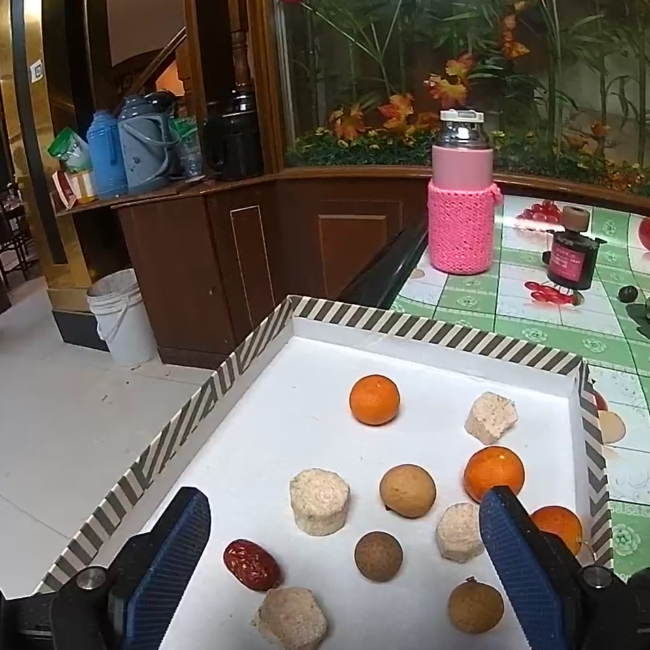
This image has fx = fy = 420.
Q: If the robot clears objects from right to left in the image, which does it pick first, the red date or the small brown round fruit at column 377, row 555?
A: the small brown round fruit
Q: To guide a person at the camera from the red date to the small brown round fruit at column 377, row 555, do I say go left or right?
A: right
